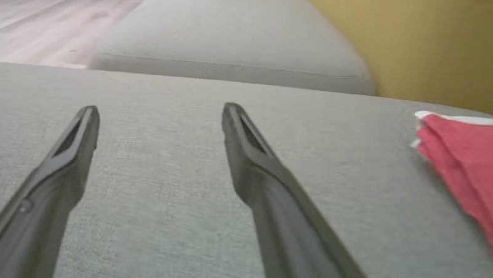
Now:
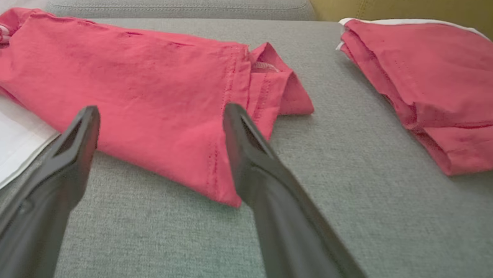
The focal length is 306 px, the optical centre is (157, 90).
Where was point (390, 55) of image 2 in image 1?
[482, 170]
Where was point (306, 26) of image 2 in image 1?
[370, 106]
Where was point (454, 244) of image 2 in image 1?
out of view
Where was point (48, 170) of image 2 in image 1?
on the gripper
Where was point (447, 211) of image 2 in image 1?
out of view
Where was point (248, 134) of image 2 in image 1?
on the gripper
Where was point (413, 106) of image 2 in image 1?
out of view
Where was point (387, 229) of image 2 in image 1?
out of view
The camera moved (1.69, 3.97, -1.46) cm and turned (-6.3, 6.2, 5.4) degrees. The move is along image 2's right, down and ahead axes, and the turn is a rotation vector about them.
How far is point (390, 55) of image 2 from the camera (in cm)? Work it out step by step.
In image 1: (482, 170)
Lens distortion: too large to triangulate
Depth ≈ 24.6 cm
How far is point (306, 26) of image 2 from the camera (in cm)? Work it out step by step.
In image 1: (370, 106)
Lens distortion: small
With the camera's turn undone = (370, 106) rotated by (6.3, -6.2, -5.4) degrees = (324, 55)
Shift in y = 55 − 26 = 29 px
Pixels from centre = 55 − 90 = -35 px
Depth = (focal length × move down − pixels from centre × move ahead) ÷ shift = (306 × 3.97 − (-35) × (-1.46)) ÷ 29 = (1214.82 − 51.1) ÷ 29 = 1163.72 ÷ 29 = 40.1 cm
